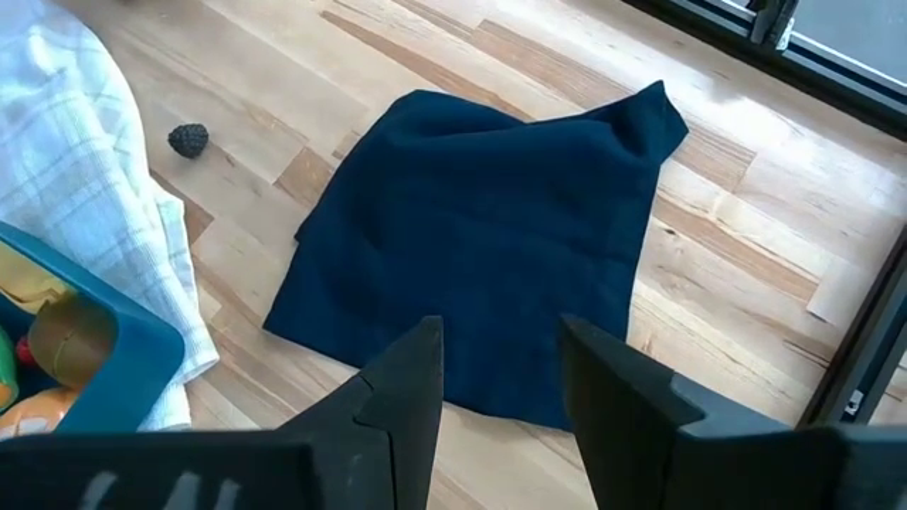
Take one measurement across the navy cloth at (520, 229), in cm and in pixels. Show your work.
Physical size ≈ 21.5 cm
Opposite edges: (340, 166), (634, 270)
Size in pixels = √((634 − 340)² + (270 − 166)²) = 312 px
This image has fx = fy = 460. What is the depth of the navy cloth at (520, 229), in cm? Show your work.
Depth = focal length × physical size / size in pixels = 460 × 21.5 / 312 = 31.7 cm
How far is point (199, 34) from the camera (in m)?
0.38
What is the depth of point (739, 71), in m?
0.34
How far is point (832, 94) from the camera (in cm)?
32.2
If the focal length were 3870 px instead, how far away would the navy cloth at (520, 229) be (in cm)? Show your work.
Depth = focal length × physical size / size in pixels = 3870 × 21.5 / 312 = 266.7 cm
